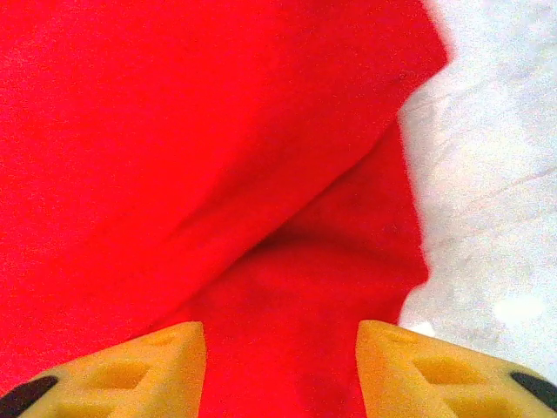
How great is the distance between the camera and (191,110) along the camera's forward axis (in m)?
0.122

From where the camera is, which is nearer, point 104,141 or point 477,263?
point 477,263

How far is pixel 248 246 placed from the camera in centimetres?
12.8

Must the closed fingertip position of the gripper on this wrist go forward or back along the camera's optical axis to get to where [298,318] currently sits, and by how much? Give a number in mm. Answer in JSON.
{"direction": "forward", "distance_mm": 39}

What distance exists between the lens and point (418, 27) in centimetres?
10.0

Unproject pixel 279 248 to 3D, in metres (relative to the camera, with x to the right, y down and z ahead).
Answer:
(0.002, 0.014, 0.129)

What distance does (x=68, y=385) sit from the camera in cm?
6.2

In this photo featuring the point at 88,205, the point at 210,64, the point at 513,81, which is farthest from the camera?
the point at 88,205

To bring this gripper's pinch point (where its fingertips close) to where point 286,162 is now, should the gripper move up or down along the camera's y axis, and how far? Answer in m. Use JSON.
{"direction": "up", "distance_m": 0.052}

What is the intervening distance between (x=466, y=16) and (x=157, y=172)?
0.113 meters

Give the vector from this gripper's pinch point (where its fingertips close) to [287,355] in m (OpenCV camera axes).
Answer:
(0.004, 0.023, 0.043)

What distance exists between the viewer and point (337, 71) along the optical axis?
10.9cm

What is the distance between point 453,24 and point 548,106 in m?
0.035

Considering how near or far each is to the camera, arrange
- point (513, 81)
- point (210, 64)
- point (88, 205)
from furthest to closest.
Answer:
point (88, 205)
point (210, 64)
point (513, 81)

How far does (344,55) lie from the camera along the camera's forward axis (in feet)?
0.352

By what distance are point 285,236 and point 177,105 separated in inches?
2.45

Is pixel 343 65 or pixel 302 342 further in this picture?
pixel 302 342

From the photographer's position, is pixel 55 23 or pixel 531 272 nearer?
pixel 531 272

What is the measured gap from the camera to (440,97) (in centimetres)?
10.3

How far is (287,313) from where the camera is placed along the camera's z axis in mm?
132

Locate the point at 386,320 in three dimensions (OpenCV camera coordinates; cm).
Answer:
(4.0, 3.9, 12.2)

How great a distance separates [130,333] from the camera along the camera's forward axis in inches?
5.74

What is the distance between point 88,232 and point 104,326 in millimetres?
43

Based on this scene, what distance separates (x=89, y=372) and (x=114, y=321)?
0.088m

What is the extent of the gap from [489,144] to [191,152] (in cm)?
9.8

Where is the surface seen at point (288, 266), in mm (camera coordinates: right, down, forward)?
(5, 21, 126)

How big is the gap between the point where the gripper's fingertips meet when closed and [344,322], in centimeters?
4.3
